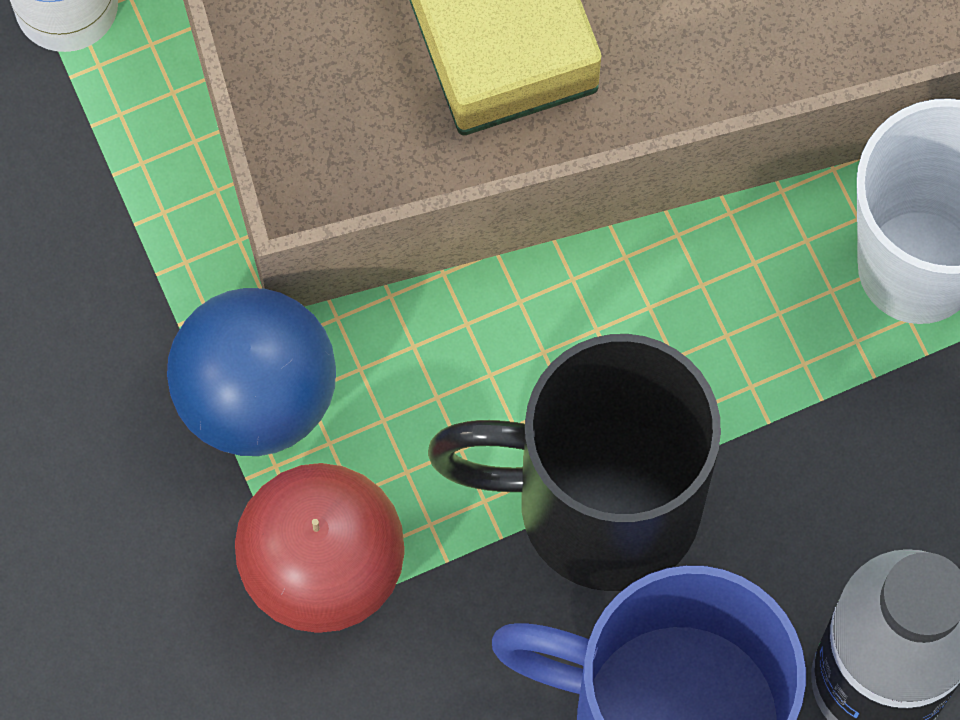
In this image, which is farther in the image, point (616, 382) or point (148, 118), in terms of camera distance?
point (148, 118)

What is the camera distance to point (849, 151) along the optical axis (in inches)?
55.15

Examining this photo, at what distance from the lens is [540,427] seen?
132.1 cm

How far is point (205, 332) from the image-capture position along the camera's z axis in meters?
1.328

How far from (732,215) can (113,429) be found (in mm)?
268

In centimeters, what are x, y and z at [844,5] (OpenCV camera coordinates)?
(15.3, -14.8, 143.1)

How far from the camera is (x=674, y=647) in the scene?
135.0cm

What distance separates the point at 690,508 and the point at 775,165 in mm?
181

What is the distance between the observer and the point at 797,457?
137.7cm

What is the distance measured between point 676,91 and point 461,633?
24.6 centimetres

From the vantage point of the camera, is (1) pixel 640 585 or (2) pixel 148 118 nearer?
(1) pixel 640 585

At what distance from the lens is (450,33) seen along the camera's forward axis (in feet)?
4.547

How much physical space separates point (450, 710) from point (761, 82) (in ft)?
0.963

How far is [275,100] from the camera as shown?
4.653 ft

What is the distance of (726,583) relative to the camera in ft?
4.168

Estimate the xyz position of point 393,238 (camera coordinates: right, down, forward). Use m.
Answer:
(-0.034, -0.048, 1.346)

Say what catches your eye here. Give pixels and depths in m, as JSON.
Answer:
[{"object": "mug", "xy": [605, 456], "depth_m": 1.373}, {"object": "bottle", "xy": [892, 641], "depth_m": 1.227}]
